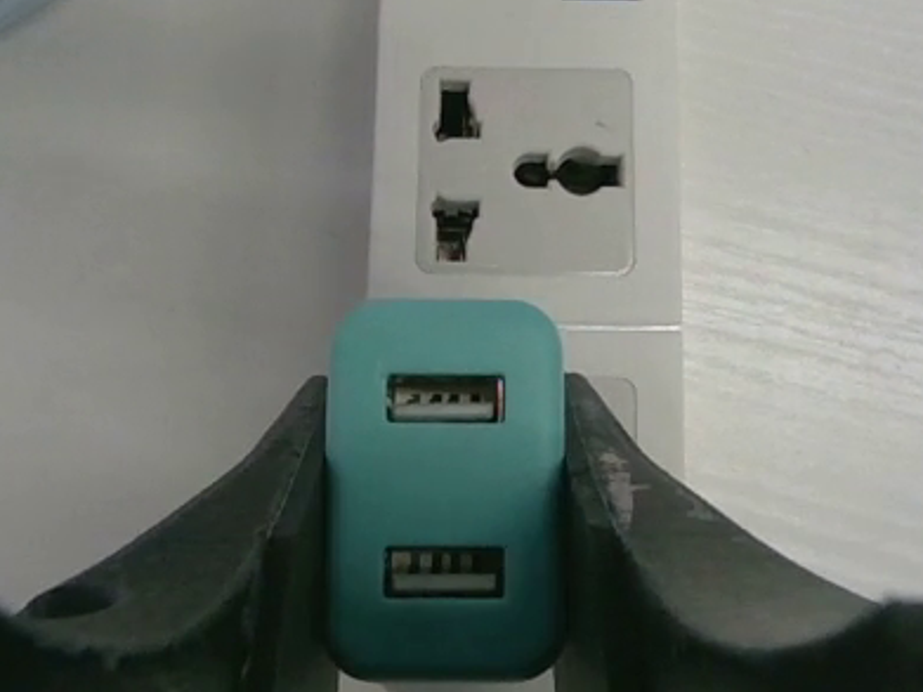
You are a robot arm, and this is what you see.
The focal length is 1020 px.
- how long is the teal plug at (444, 416) actually, not in the image
(Unit: centimeters) Tell me briefly.
- Around 3.9 centimetres long.
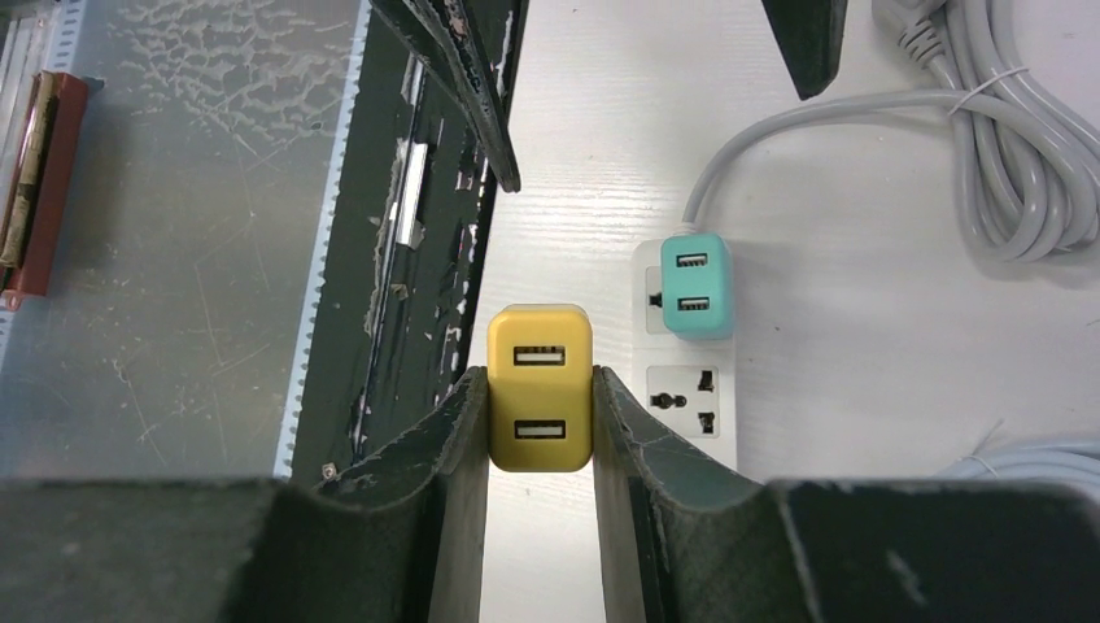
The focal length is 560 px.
- how long is the plug at (697, 273) actually, not in the image
(Unit: centimeters) Tell me briefly.
- Around 4.3 centimetres long.
